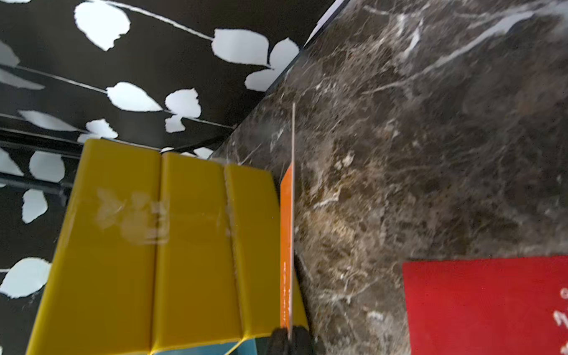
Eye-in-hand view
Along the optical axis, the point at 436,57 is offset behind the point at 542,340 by 0.07 meters.
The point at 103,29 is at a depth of 0.40 meters.
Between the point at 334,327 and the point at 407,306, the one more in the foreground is the point at 407,306.
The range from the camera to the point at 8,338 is 0.62 meters.
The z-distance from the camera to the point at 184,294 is 0.25 meters.
